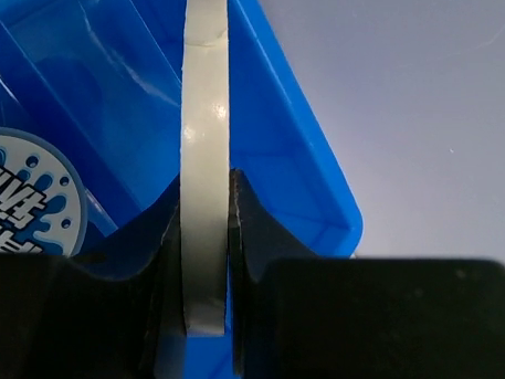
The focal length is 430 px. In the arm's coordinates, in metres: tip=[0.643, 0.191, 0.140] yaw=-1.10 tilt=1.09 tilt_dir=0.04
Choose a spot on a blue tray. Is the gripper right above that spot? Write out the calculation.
Blue tray: pixel (60, 50)
Spot straight below the gripper: (94, 166)
Gap right in the image ≈ -0.021 m
Gap up in the image ≈ 0.059 m
Image right, in the arm's axes = (cos(yaw), sin(yaw)) = (cos(-1.10), sin(-1.10)) = (0.454, -0.891)
Image up, in the arm's axes = (-sin(yaw), cos(yaw)) = (0.891, 0.454)
Move = gap right × image right + gap up × image up = -0.021 × (0.454, -0.891) + 0.059 × (0.891, 0.454) = (0.043, 0.045) m
New position = tip + move = (0.643, 0.191) + (0.043, 0.045) = (0.686, 0.236) m
Length of the move = √(0.043² + 0.045²) = 0.062 m
Lined up (within 0.02 m)? 0.062 ≥ 0.02, so no
